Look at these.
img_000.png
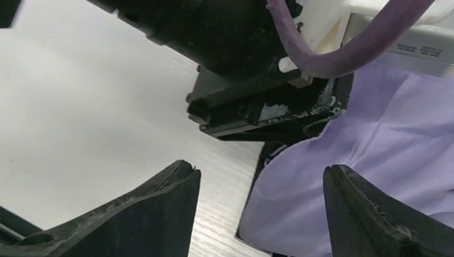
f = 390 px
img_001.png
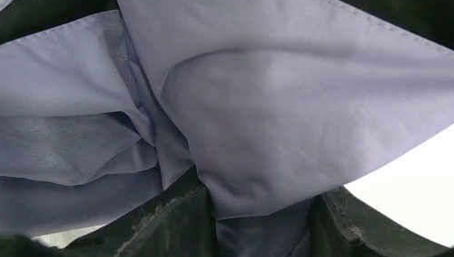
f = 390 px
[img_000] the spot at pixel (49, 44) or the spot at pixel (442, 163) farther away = The spot at pixel (49, 44)
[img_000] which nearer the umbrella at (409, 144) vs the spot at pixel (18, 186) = The umbrella at (409, 144)
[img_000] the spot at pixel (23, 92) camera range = 34.2 cm
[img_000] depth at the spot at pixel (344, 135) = 17.8 cm
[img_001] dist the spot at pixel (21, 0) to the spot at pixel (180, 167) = 7.0 cm
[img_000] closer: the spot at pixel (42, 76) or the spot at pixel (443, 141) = The spot at pixel (443, 141)
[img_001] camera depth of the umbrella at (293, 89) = 9.6 cm
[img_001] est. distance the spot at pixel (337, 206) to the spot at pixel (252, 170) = 2.4 cm
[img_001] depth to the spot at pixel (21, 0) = 12.3 cm
